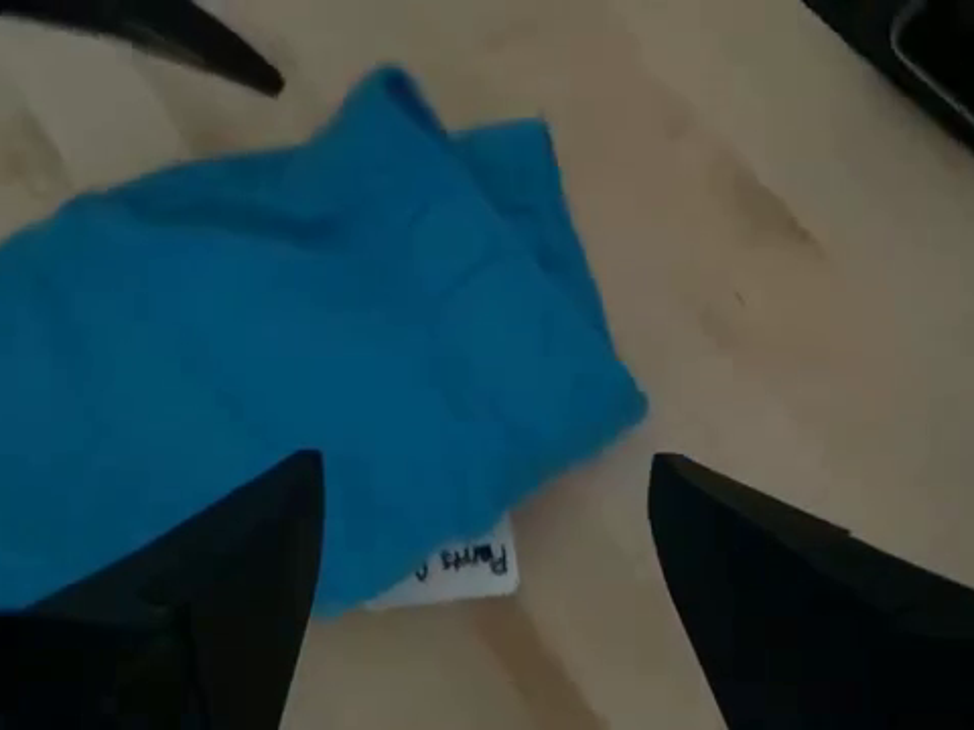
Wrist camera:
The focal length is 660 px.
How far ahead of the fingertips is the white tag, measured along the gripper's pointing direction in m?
roughly 0.064 m
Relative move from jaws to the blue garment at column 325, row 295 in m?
left: 0.046 m, up: 0.010 m and forward: 0.096 m
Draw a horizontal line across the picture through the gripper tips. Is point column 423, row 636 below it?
yes
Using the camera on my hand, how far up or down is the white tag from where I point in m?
down: 0.065 m
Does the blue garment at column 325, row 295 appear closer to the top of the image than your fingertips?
yes
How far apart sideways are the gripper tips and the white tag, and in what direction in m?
left: 0.003 m
